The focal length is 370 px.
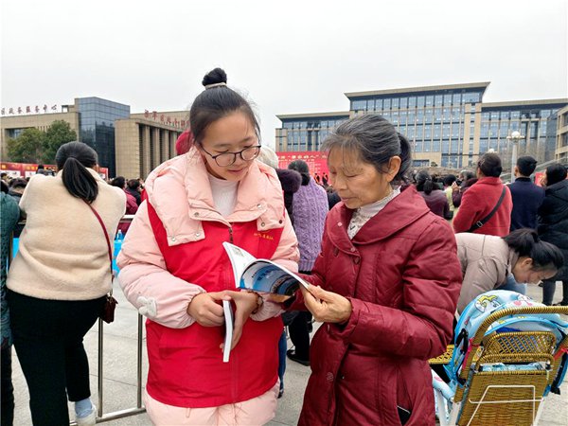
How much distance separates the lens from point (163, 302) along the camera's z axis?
1.12 metres

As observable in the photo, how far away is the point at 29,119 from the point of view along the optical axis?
4806 cm

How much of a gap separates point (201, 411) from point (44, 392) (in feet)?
3.67

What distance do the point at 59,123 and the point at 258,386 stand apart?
1583 inches

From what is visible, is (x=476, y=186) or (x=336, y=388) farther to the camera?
(x=476, y=186)

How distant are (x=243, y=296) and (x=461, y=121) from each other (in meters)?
72.3

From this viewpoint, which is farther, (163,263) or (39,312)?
(39,312)

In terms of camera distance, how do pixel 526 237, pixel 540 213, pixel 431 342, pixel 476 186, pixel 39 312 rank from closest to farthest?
pixel 431 342
pixel 39 312
pixel 526 237
pixel 476 186
pixel 540 213

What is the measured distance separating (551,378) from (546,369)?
9cm

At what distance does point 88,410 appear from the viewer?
2.21 metres

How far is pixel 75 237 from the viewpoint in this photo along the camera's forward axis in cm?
182

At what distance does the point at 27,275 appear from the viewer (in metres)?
1.76

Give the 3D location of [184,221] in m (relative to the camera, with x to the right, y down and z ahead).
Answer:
(-0.31, 0.03, 1.17)

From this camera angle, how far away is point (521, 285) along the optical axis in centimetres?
269

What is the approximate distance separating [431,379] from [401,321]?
346 millimetres

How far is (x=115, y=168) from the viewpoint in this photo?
47531 mm

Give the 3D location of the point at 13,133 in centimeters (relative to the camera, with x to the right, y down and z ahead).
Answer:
(-3672, -1087, 5084)

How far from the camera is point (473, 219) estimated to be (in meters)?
3.92

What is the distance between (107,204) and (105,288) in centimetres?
44

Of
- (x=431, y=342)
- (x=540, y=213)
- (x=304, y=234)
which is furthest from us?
(x=540, y=213)

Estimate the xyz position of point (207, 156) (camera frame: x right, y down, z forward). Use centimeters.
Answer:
(-25, -19, 125)

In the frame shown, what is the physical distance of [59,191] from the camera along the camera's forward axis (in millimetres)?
1811
